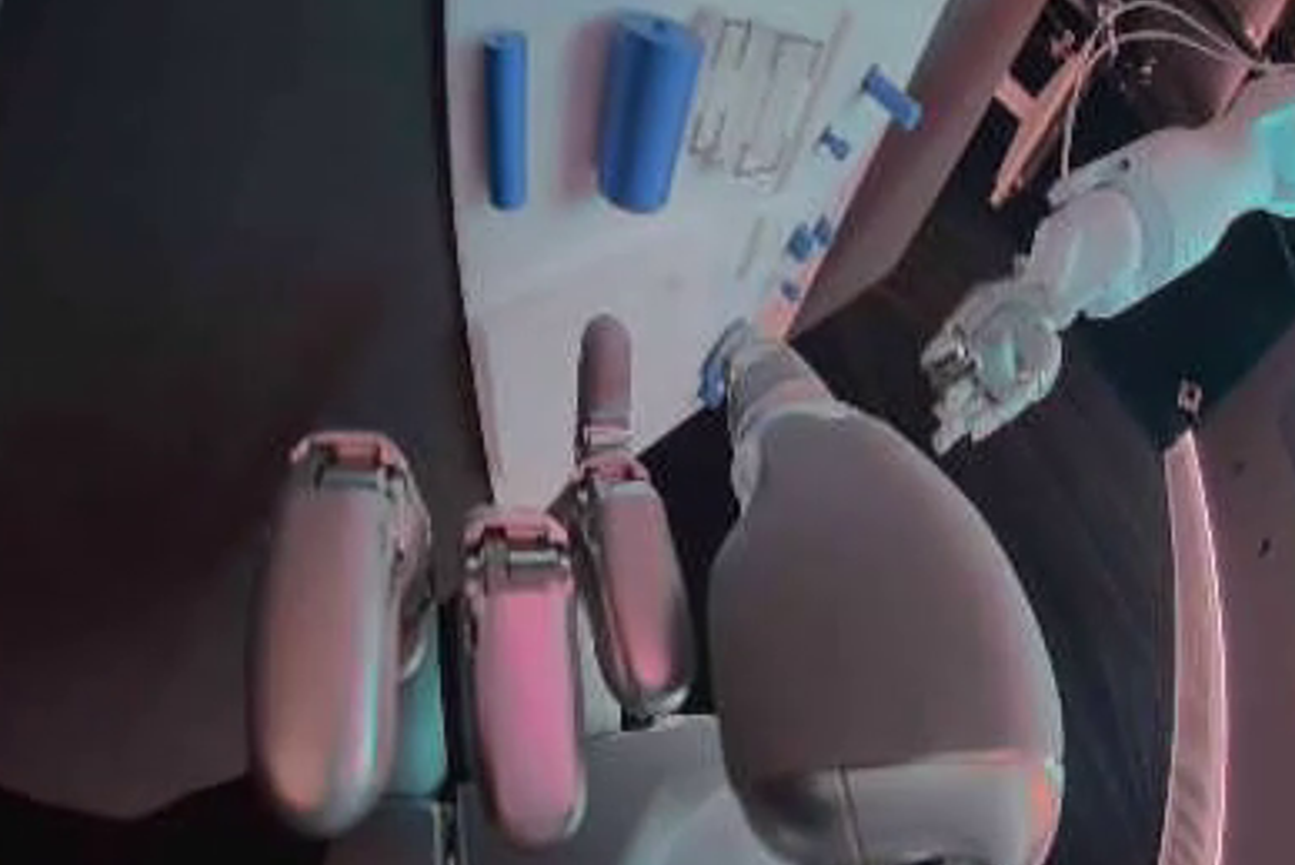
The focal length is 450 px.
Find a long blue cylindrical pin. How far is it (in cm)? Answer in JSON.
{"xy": [505, 48], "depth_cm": 10.6}
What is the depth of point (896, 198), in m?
0.519
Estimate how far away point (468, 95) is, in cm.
12.0
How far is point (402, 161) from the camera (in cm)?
11.9
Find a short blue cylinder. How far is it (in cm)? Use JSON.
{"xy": [649, 81], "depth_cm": 13.7}
